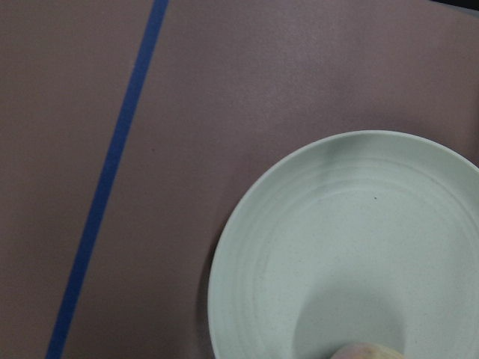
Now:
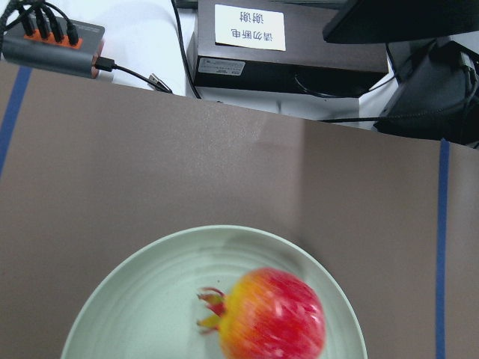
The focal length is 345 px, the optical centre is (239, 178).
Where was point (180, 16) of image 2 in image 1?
out of view
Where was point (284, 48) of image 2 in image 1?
out of view
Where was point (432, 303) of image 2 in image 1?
out of view
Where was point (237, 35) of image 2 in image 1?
out of view
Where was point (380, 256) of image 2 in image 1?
out of view
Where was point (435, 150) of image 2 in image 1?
out of view
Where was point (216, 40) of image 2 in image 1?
out of view
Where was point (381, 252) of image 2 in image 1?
out of view
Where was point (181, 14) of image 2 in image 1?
out of view
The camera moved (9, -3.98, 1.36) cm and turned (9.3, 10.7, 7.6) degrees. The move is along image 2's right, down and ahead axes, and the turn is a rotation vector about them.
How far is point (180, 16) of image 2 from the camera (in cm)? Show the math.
In image 1: out of view, so can't triangulate
Estimated depth ~ 43.2 cm
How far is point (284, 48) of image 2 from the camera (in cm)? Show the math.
In image 1: out of view, so can't triangulate
Estimated depth ~ 38.4 cm
